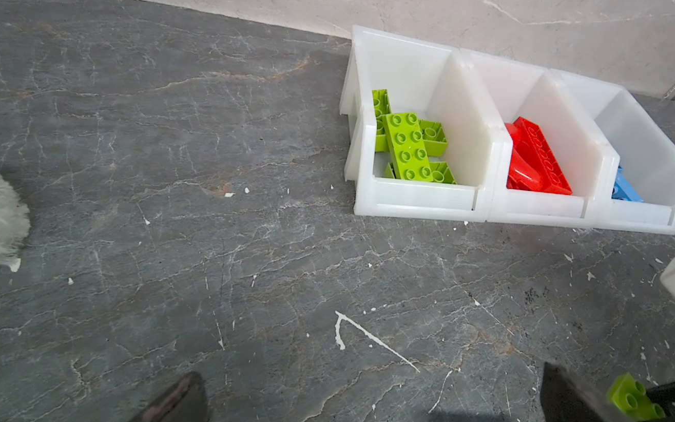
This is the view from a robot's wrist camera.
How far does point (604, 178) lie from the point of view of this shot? 29.8 centimeters
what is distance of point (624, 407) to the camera 21.2 centimeters
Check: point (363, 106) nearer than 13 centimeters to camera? No
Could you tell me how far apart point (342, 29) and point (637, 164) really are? 42.5 centimeters
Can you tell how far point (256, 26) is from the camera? 44.6 centimeters
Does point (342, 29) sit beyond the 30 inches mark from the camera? No
